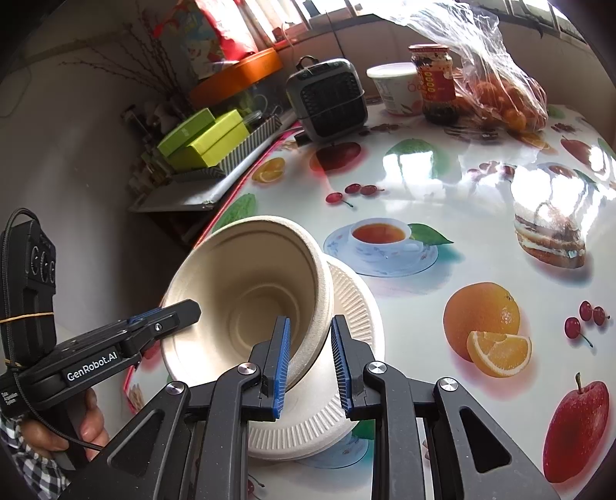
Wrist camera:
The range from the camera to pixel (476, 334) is thirteen centimetres.
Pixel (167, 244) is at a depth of one hundred one centimetres.
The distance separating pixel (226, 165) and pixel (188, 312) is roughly forty-one centimetres.
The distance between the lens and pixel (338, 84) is twenty-eight centimetres.
